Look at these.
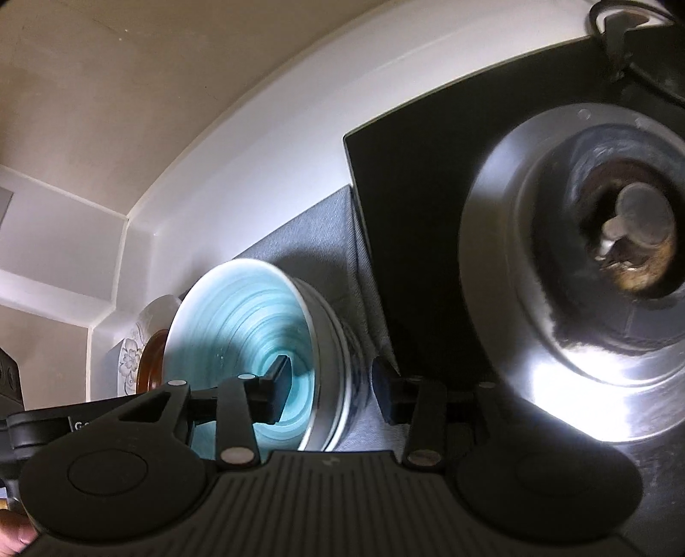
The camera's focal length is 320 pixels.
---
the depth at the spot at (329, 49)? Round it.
About 24 cm.
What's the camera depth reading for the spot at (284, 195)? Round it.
About 29 cm.
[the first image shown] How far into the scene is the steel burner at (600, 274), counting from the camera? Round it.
About 10 cm.
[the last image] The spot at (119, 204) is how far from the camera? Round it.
About 40 cm.
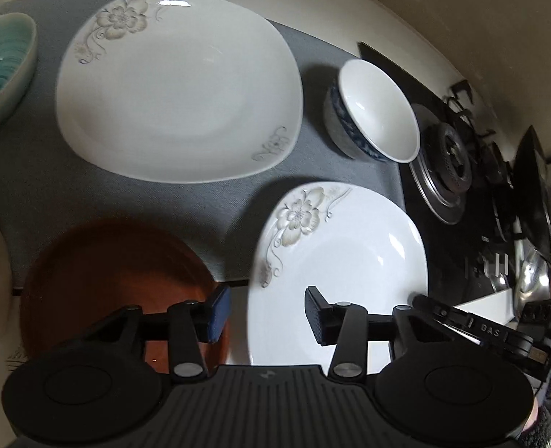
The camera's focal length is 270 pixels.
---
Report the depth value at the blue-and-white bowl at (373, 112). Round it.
About 27 cm.
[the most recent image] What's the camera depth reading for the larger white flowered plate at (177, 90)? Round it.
About 19 cm.
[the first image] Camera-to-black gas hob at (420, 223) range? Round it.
About 20 cm.
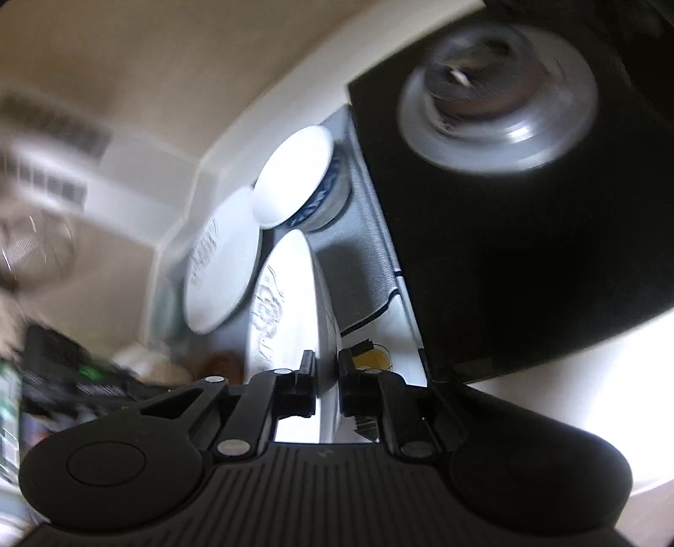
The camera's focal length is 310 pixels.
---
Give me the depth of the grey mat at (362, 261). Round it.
About 27 cm.
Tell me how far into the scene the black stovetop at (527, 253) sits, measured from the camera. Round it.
About 17 cm.
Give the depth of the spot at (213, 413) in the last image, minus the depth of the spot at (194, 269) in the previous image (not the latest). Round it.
-11 cm.
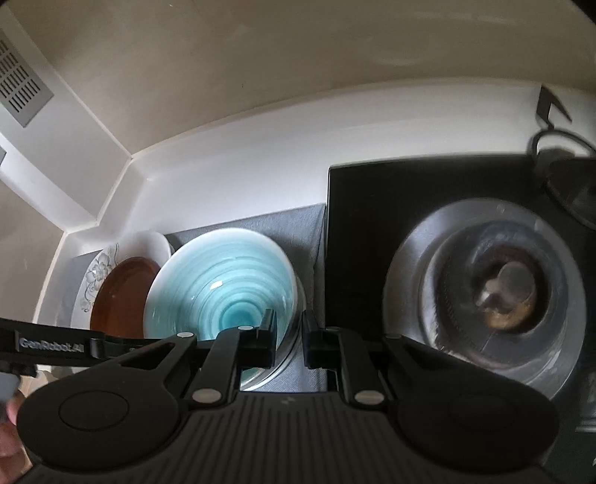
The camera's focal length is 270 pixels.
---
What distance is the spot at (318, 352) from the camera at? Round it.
About 10 cm.
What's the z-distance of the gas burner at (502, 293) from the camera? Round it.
About 15 cm.
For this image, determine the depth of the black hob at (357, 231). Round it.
About 27 cm.
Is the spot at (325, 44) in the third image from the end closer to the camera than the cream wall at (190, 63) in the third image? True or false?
True.
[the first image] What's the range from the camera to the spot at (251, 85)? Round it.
About 28 cm.
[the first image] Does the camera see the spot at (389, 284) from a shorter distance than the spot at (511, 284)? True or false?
False.
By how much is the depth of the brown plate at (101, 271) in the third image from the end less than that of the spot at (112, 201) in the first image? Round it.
23 cm.
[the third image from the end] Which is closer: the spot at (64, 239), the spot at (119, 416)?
The spot at (119, 416).
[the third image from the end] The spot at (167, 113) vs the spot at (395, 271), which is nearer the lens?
The spot at (167, 113).
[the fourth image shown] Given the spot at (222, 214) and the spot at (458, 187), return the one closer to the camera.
The spot at (458, 187).
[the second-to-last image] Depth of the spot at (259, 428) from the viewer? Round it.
About 6 cm.
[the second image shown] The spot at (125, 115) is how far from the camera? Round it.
About 17 cm.
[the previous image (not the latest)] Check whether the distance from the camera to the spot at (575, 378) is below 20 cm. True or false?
True.
